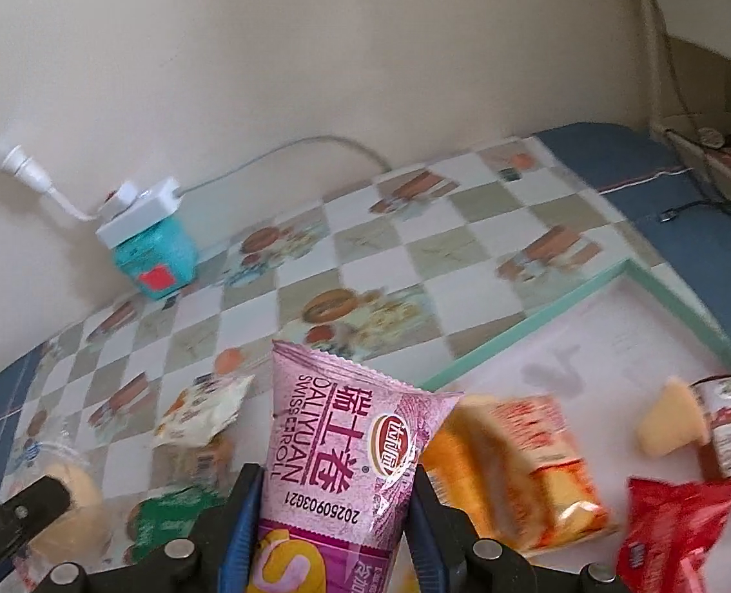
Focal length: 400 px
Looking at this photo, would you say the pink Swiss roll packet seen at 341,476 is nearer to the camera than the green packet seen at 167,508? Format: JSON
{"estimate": true}

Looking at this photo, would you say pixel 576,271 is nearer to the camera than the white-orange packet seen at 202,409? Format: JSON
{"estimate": false}

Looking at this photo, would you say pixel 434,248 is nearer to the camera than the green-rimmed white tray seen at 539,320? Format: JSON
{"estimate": false}

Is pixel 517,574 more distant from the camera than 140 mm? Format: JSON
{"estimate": false}

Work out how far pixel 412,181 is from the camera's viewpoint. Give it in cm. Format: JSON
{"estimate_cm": 45.6}

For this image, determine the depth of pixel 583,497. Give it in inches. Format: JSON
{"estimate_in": 5.9}

